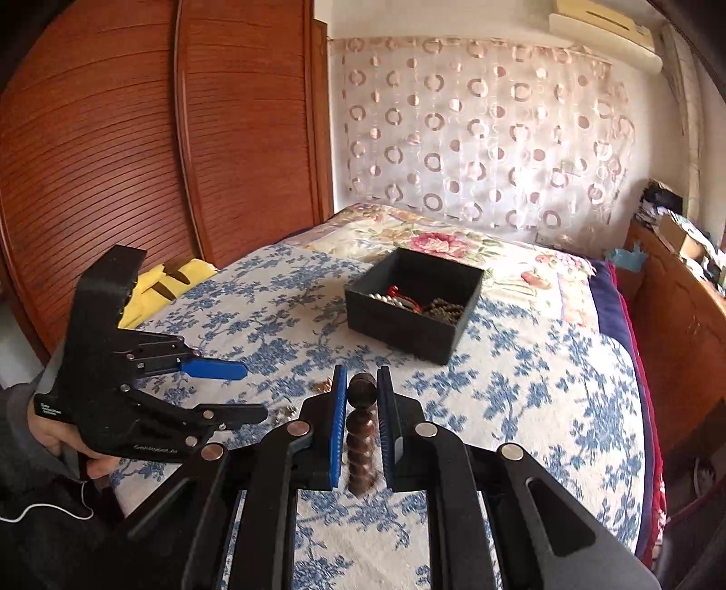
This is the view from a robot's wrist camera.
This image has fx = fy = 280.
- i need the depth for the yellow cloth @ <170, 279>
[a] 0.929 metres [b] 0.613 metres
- b
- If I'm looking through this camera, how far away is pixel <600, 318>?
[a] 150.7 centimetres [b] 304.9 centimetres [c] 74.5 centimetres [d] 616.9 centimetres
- c
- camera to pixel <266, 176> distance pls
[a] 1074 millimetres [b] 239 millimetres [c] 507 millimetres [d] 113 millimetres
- a
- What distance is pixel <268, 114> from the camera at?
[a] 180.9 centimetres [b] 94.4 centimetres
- b
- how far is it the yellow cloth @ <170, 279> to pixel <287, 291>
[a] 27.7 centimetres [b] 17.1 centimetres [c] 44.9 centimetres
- c
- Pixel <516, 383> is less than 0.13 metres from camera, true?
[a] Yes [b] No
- b
